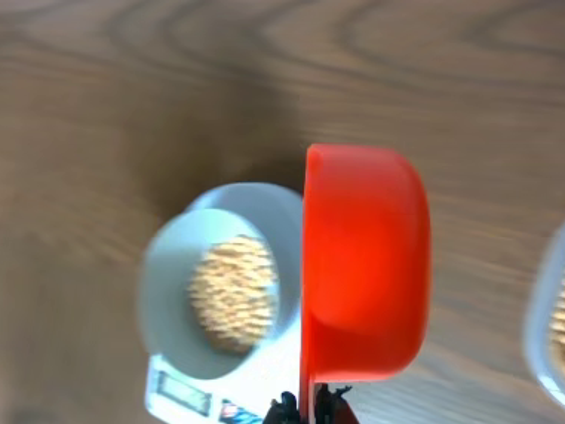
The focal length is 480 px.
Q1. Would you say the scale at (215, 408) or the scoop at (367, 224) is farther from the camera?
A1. the scale

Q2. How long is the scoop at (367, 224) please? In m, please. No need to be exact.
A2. approx. 0.05 metres

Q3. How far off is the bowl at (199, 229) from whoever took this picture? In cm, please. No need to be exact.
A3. approx. 36 centimetres

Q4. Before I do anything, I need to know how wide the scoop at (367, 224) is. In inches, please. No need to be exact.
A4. approx. 1 inch

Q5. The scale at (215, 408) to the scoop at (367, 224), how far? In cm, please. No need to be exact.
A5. approx. 33 centimetres

